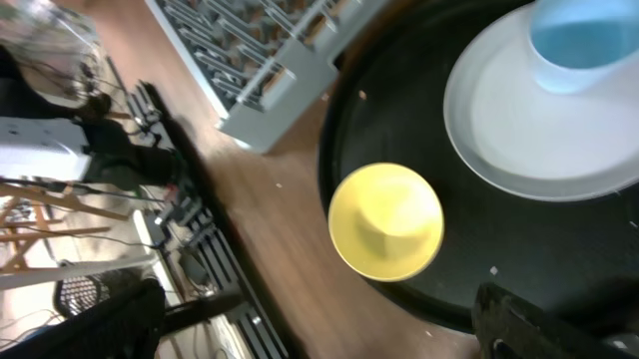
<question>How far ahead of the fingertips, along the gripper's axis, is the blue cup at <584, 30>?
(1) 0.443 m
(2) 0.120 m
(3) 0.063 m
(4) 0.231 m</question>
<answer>4</answer>
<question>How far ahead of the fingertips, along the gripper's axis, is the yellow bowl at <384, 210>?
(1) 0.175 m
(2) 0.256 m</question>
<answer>2</answer>
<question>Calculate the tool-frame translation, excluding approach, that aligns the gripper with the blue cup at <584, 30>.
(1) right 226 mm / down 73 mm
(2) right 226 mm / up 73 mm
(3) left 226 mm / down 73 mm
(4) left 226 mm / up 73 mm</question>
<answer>2</answer>
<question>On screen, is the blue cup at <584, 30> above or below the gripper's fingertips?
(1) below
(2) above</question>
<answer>2</answer>
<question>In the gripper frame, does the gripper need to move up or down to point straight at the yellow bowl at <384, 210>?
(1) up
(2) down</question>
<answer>2</answer>
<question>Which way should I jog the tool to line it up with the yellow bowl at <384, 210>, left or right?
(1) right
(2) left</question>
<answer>1</answer>
